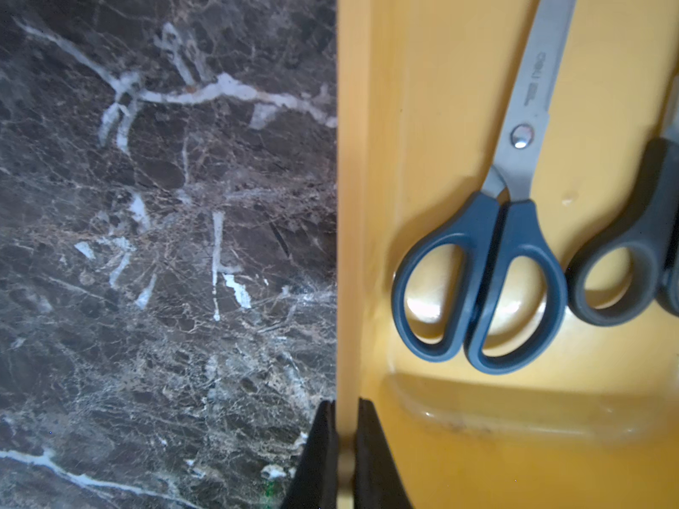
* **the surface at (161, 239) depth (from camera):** 13.8 cm
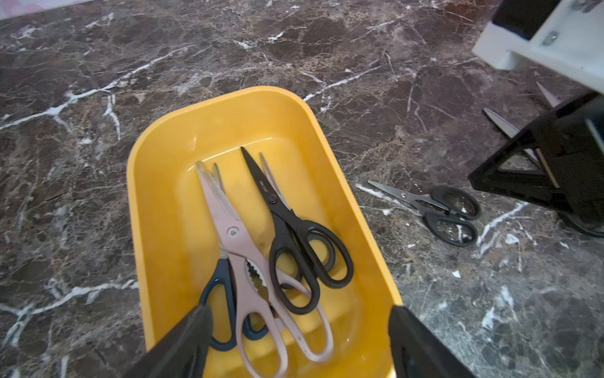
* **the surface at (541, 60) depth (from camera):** 14.0 cm
